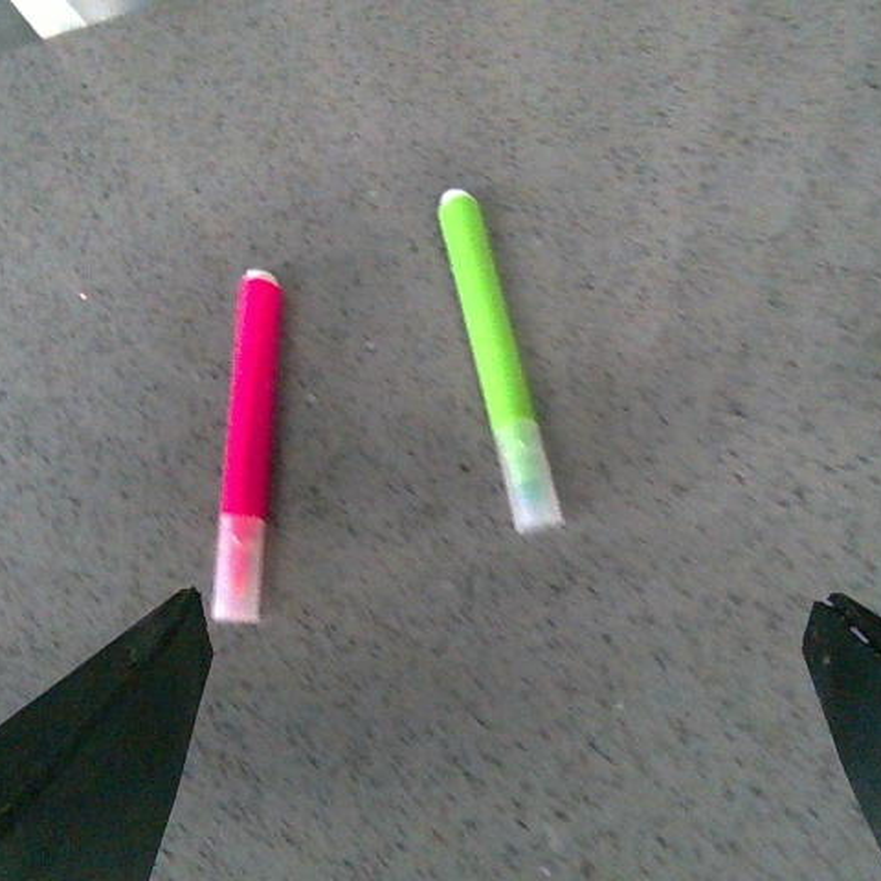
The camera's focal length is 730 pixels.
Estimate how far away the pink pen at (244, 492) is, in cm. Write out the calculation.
Physical size ≈ 13.3 cm
Edge pixels: (235, 620), (260, 271)
Apparent size = √((260 - 235)² + (620 - 271)²) = 350 px
Distance from the camera = focal length × physical size / apparent size = 730 × 13.3 / 350 = 27.7 cm
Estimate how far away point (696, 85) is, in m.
0.29
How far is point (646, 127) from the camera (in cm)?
28.5
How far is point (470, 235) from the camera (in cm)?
27.2
